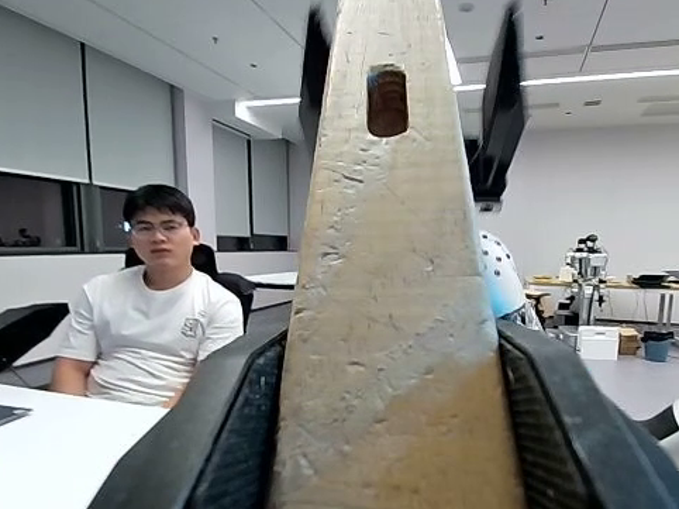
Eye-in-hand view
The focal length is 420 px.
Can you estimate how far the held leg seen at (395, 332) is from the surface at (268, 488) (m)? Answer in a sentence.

The Euclidean distance from the surface at (268, 488) to the held leg seen at (395, 332) measures 0.032 m.

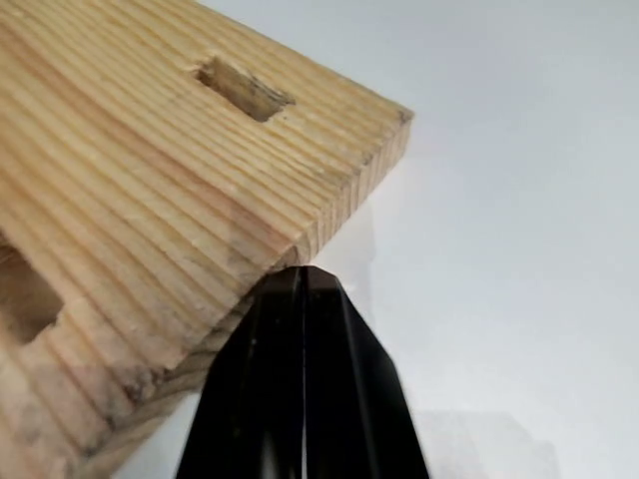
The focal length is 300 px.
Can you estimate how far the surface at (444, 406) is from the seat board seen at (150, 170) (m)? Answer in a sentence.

The Euclidean distance from the seat board seen at (150, 170) to the surface at (444, 406) measures 0.124 m.

